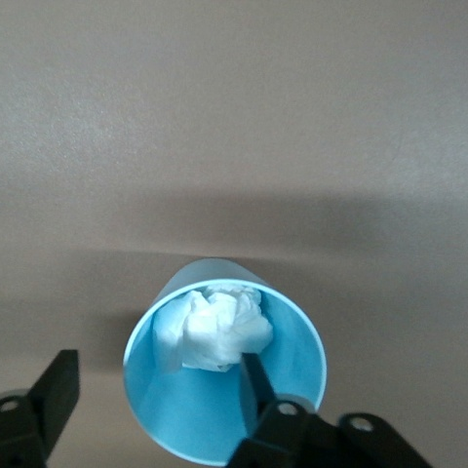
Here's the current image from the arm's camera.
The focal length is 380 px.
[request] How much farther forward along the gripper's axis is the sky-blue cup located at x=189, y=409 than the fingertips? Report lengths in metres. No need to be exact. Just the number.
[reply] 0.01
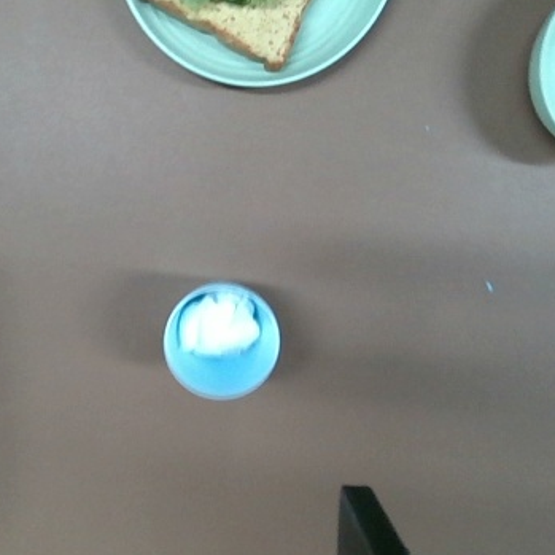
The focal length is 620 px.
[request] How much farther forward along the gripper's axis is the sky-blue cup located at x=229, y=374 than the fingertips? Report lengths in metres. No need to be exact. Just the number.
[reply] 0.29
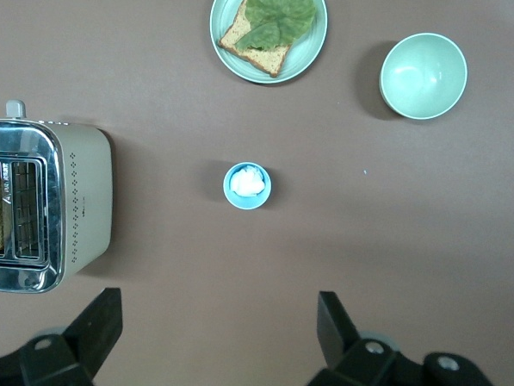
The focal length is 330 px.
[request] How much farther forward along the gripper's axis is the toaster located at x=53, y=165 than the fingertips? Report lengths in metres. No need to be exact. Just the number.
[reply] 0.30
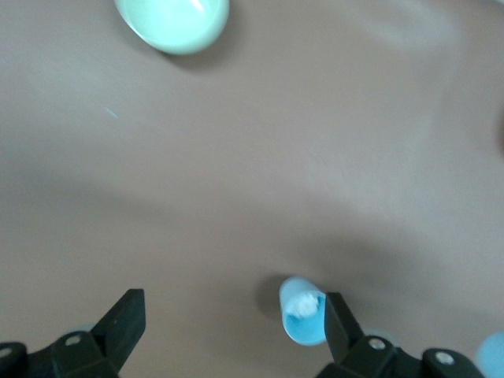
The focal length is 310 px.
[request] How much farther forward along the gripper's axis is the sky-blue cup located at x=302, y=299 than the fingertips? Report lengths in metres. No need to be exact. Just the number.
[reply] 0.26
